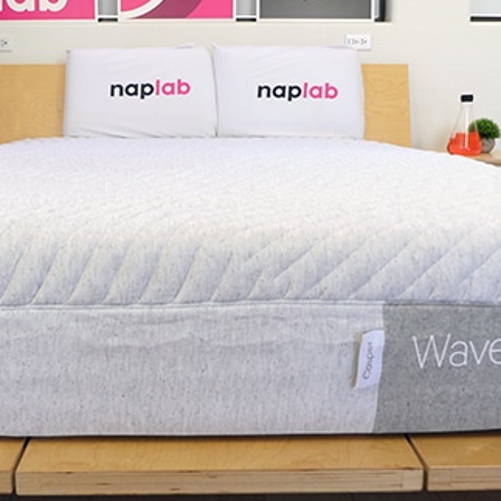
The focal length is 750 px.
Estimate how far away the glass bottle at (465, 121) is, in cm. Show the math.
Opposite edges: (472, 93), (463, 156)
Physical size ~ 25.0 cm
Size in pixels = sqrt((472 - 463)**2 + (156 - 93)**2) = 64 px
Distance = focal length * physical size / size in pixels = 750 * 25.0 / 64 = 293.0 cm
